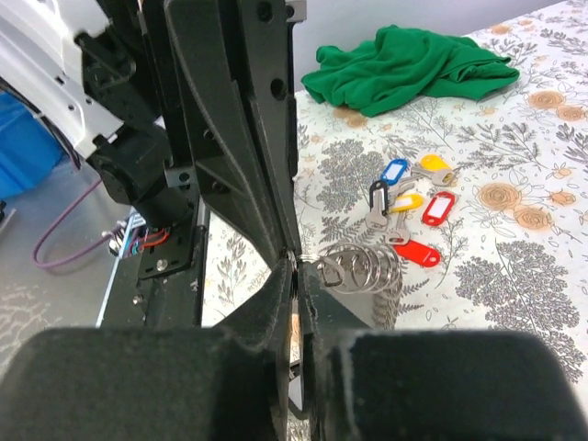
Operator: The red key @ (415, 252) stays put while the green cloth @ (374, 78) is moved to it. Is that move closer to the camera or farther from the camera?
[a] closer
[b] farther
Robot: [a]
Operator: Is the end effector offset to the right relative to the green cloth @ (374, 78)?
[a] Yes
[b] No
Robot: [b]
Operator: Taking the red key as the starting point, is the green cloth @ (374, 78) up or down in the frame?
[a] down
[b] up
Robot: [b]
Operator: Image-frame direction for moving the red key into line with the gripper: left or right?
[a] left
[b] right
Robot: [a]
